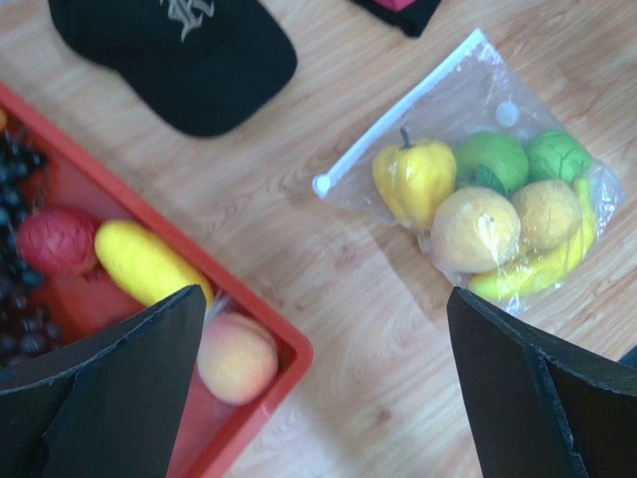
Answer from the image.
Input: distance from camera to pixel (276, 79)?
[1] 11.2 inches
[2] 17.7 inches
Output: [2]
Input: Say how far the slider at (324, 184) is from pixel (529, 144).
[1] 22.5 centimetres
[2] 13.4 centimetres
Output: [1]
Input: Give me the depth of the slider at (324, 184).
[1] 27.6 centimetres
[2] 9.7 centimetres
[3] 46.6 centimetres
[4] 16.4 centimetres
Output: [3]
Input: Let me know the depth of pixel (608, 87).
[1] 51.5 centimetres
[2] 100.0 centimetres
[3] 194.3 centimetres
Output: [1]
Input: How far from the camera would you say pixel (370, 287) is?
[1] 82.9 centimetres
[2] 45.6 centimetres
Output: [2]
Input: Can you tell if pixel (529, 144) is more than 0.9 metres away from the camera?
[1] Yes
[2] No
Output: [2]
